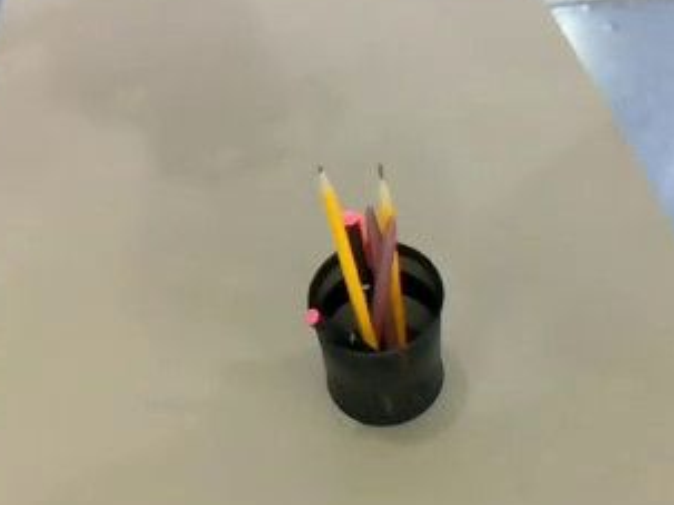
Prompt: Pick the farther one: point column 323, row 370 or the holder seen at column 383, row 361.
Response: Point column 323, row 370.

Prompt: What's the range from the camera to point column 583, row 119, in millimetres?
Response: 690 millimetres.

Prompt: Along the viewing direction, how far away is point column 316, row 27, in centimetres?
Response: 80.6 centimetres.

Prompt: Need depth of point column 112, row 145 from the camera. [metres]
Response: 0.735 metres.

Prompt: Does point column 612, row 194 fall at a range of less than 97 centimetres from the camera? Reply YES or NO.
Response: YES.

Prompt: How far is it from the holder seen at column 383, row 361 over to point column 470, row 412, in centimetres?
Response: 9.9 centimetres.

